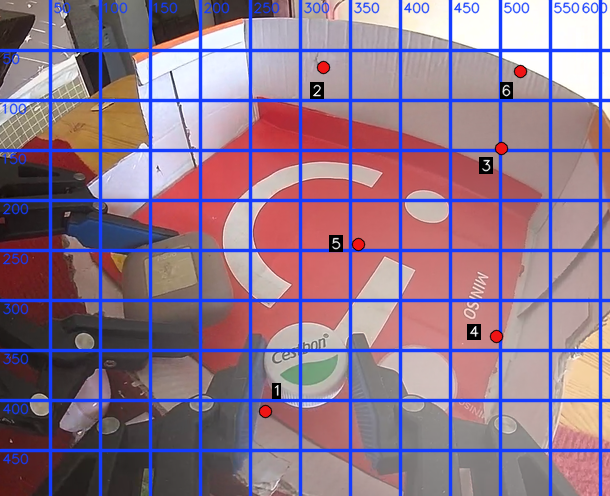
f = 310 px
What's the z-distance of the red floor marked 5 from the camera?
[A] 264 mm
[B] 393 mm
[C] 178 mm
C
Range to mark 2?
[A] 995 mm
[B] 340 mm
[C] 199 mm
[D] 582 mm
C
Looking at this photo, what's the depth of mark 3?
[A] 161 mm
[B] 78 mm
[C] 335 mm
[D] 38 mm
A
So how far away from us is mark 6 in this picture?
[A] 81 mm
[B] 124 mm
B
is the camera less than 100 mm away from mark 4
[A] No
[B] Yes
A
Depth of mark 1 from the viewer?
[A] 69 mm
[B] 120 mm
B
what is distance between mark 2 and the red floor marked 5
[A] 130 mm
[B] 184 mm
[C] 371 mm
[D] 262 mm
A
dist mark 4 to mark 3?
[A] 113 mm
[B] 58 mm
A
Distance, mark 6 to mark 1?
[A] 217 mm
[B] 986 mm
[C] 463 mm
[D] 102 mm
A
